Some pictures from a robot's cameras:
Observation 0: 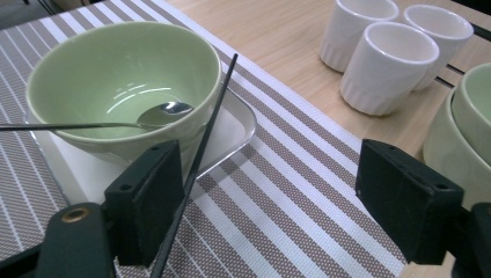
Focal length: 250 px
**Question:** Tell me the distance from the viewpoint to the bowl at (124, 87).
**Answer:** approximately 21.8 centimetres

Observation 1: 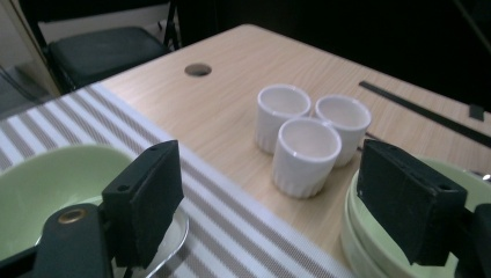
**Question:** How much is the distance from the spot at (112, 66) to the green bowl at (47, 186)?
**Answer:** approximately 77.4 centimetres

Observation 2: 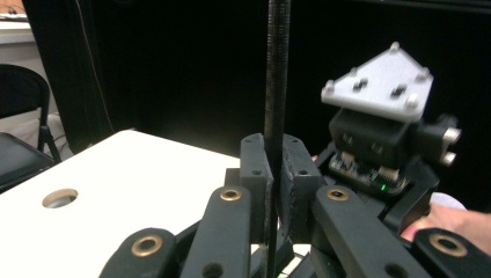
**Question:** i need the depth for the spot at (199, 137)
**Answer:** approximately 137.8 centimetres

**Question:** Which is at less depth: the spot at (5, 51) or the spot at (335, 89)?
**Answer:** the spot at (335, 89)

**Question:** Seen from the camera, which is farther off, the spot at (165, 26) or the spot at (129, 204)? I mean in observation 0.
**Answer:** the spot at (165, 26)

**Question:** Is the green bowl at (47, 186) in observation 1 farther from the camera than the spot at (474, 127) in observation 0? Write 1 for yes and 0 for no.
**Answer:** 1

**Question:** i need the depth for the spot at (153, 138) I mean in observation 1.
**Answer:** approximately 33.1 centimetres

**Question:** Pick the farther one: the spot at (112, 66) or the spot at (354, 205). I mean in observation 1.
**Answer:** the spot at (112, 66)

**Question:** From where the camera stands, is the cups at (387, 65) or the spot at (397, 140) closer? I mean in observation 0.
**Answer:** the cups at (387, 65)

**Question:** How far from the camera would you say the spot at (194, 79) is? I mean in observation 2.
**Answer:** approximately 125.1 centimetres

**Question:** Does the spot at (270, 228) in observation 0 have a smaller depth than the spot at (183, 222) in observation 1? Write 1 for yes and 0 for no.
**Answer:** 1

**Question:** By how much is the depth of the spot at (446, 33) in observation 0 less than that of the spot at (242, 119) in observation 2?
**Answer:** 97.1 centimetres

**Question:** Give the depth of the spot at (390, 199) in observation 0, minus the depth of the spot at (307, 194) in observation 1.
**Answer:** -19.3 centimetres

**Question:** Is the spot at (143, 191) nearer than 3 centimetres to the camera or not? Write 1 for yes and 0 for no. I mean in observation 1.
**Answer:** 0

